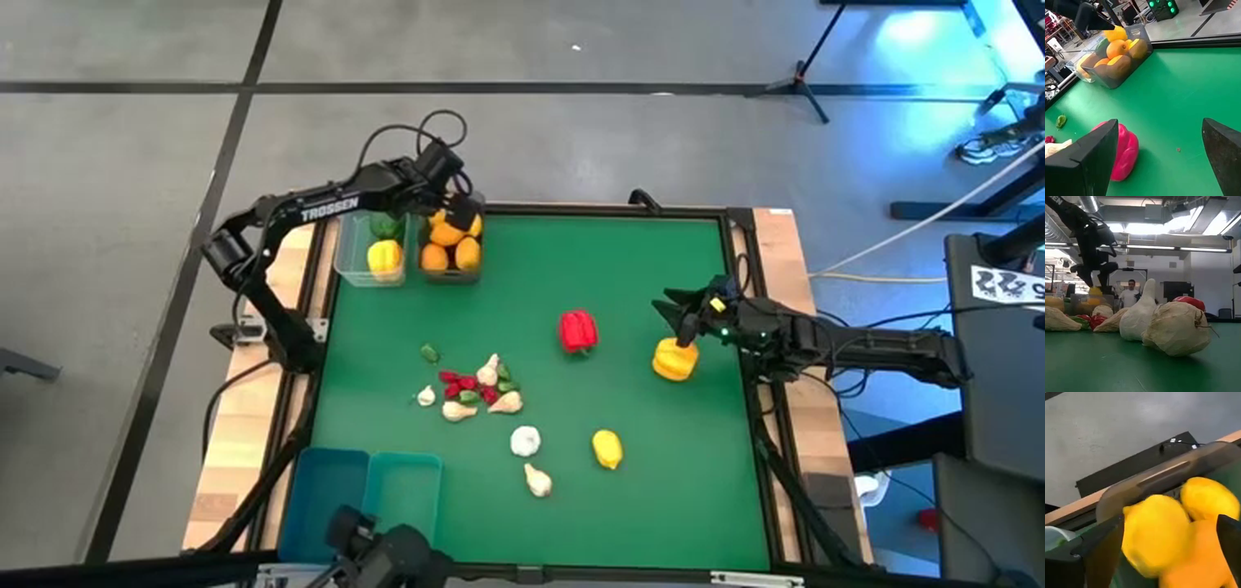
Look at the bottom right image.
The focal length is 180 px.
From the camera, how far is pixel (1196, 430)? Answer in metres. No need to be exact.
1.10 metres.
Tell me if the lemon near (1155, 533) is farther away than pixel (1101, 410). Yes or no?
No.
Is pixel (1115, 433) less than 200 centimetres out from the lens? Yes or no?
Yes.
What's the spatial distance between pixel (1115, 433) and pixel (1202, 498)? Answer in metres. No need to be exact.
1.12 metres.
